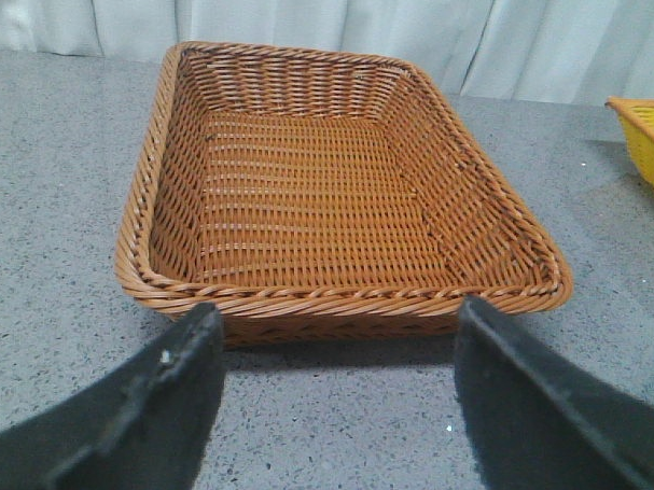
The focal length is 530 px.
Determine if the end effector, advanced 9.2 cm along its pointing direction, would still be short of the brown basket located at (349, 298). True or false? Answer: true
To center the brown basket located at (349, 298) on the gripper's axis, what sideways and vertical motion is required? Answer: right: 0.7 cm; down: 5.8 cm
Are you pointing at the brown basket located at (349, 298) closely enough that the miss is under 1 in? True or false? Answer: false
